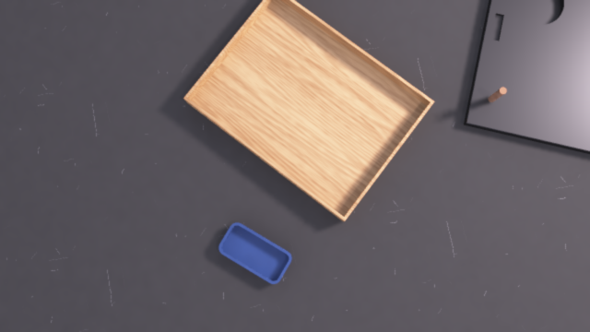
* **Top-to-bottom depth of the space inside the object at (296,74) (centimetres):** 1.6 centimetres
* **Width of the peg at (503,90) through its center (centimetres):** 0.7 centimetres
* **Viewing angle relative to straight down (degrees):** 8 deg
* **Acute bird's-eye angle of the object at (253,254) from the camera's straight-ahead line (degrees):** 55 deg
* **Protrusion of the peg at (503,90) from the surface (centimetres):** 3.2 centimetres
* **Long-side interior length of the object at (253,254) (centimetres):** 6.4 centimetres
